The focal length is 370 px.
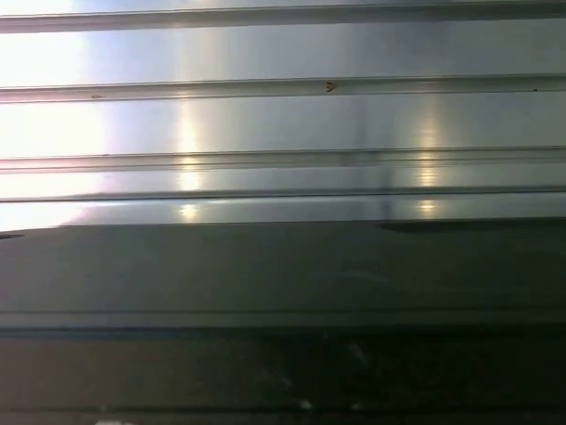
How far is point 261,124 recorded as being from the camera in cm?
20.8

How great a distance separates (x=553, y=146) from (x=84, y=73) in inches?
10.53

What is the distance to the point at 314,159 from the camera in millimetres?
217

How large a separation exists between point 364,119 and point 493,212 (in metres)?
0.10

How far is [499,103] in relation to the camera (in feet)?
0.68

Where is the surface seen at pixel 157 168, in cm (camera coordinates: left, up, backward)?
(7.4, 2.6, -21.6)

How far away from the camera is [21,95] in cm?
20.2

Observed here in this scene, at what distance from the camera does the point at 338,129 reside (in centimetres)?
20.8

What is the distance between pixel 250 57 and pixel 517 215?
0.18m

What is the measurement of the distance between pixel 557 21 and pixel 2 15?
30.4 centimetres

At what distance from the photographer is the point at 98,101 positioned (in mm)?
204

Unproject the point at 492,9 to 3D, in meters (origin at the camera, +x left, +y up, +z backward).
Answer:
(-0.114, 0.111, -0.203)

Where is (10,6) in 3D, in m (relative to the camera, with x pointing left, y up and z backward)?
(0.150, 0.114, -0.199)

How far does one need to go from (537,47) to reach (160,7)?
0.683ft

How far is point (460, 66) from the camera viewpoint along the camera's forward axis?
205 mm

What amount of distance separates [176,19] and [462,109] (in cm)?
16.6

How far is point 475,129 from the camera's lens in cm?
20.8

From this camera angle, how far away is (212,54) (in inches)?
7.98
